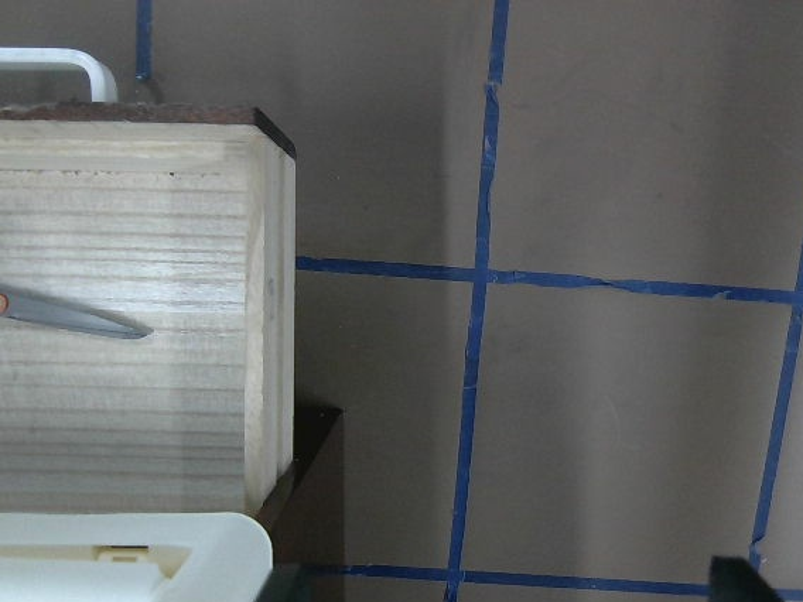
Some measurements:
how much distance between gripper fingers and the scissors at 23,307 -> 33.1 cm
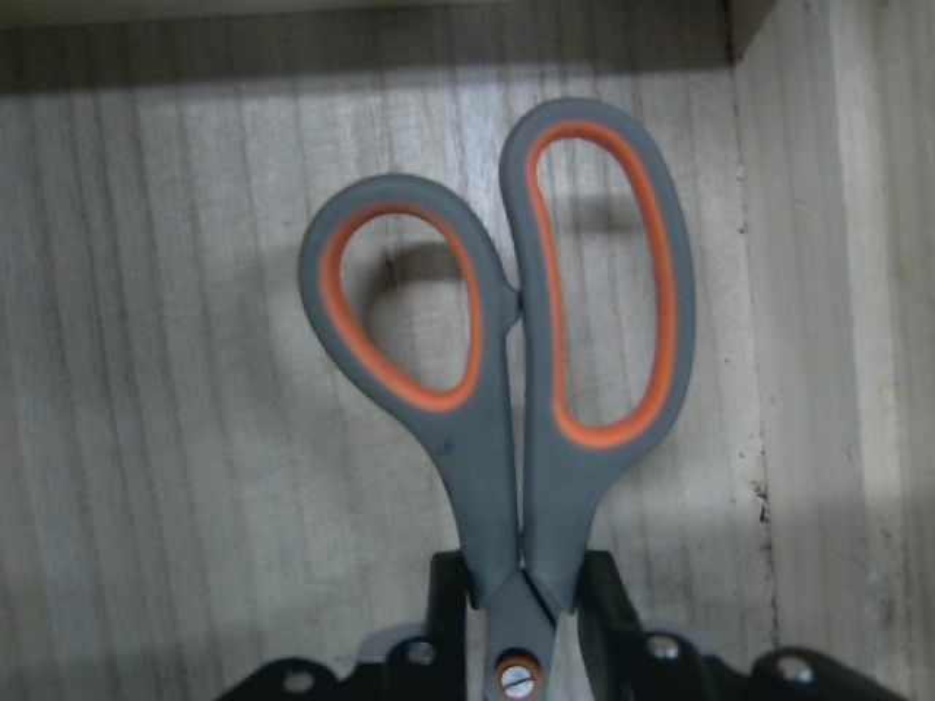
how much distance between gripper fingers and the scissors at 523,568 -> 1.9 cm
